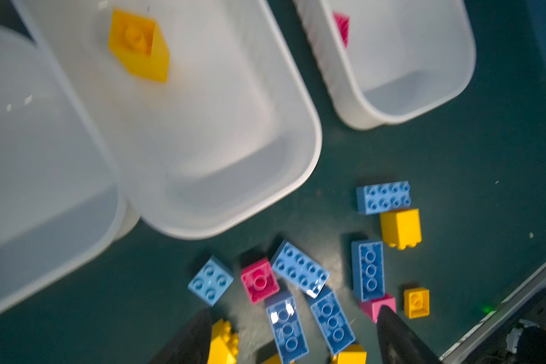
[request] In a Ken Burns effect going from the blue brick at 298,269 to the yellow brick at 137,44, does the view drift left or right?
(A) right
(B) left
[reply] B
[request] Turn the picture a quarter turn clockwise: would the yellow brick at 137,44 be above or below the small pink brick at 259,280?
(A) above
(B) below
[reply] A
